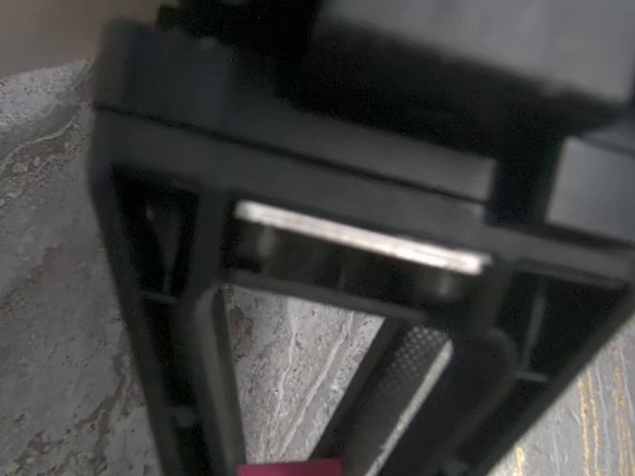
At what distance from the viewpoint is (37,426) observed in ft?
0.582

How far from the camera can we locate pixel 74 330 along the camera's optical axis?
0.638 feet

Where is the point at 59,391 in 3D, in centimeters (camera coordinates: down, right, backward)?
(4.9, -8.8, -18.4)

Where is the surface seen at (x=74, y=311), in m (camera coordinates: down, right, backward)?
(0.025, -0.088, -0.198)

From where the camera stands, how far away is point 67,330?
19.4 cm

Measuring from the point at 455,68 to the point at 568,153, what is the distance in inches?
0.70

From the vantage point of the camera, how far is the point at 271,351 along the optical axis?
196 millimetres

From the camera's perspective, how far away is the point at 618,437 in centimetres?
19.2

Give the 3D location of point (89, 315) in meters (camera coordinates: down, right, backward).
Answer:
(0.027, -0.082, -0.198)

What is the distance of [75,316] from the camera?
19.7 cm

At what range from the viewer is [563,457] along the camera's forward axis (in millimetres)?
187

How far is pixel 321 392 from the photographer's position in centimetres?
19.1

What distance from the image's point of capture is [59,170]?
226mm
